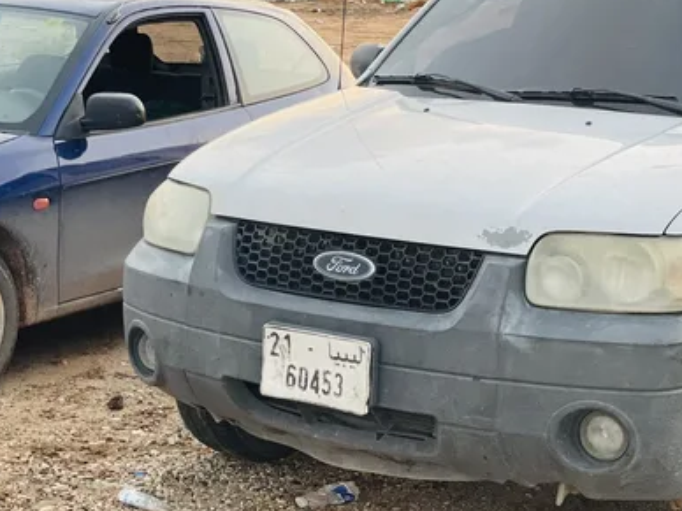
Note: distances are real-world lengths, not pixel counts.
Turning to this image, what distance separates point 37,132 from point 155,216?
5.43ft

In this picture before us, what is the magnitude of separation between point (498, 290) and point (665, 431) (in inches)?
20.6

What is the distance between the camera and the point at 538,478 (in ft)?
12.4

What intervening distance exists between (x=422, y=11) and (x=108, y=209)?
62.1 inches

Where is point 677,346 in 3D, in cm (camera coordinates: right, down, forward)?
(81, 22, 356)

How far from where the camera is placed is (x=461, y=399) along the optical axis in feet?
12.2

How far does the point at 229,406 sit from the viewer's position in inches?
162

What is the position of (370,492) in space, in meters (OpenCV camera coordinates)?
(0.09, 0.76, 4.76)

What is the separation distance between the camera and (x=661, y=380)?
11.7 feet

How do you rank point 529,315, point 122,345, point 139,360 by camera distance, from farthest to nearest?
1. point 122,345
2. point 139,360
3. point 529,315

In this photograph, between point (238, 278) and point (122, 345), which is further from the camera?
point (122, 345)

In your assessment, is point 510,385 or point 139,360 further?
point 139,360

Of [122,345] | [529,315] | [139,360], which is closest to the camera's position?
[529,315]

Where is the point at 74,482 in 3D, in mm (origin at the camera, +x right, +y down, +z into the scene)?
(-864, 735, 4773)

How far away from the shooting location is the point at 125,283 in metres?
4.42

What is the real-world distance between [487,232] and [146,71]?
11.0 feet

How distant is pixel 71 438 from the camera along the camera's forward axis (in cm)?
524

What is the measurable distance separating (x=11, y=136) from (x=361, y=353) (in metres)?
2.54

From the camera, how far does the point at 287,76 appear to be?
7.19 m

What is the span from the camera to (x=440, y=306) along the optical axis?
3.75 meters

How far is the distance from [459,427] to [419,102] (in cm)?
142

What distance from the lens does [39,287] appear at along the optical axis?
583cm

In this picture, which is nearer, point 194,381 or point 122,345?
point 194,381
